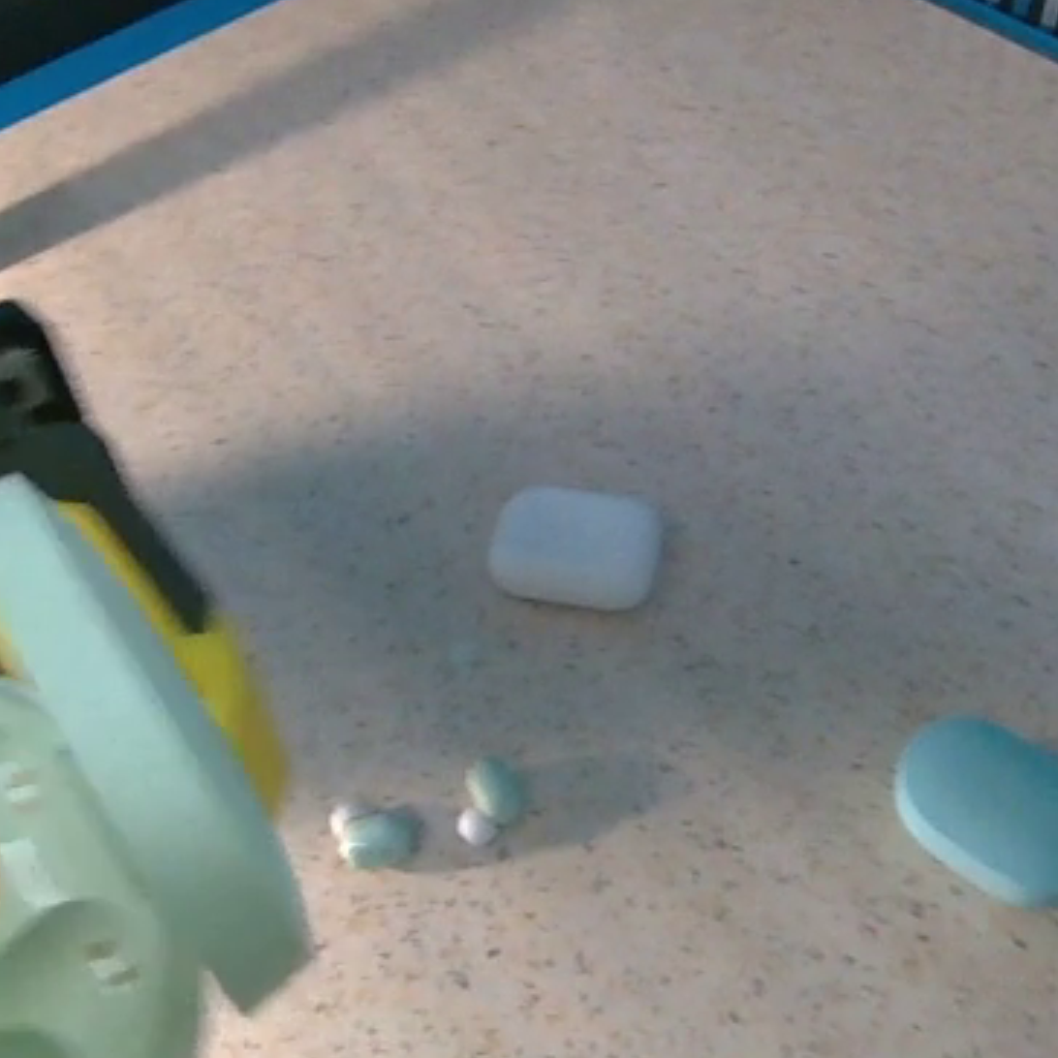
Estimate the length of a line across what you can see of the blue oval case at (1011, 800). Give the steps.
Real span ≈ 4.4 cm
Opposite edges: (971, 882), (1040, 744)
Span in the image = √((1040 - 971)² + (882 - 744)²) = 154 px
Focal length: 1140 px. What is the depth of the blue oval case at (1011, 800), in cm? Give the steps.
Distance from the camera = focal length × real span / span in the image = 1140 × 4.4 / 154 = 32.6 cm
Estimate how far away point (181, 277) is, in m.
0.55
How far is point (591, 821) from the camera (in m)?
0.36
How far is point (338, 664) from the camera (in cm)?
40.5
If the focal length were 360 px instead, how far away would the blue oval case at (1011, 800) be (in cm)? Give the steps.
Distance from the camera = focal length × real span / span in the image = 360 × 4.4 / 154 = 10.3 cm
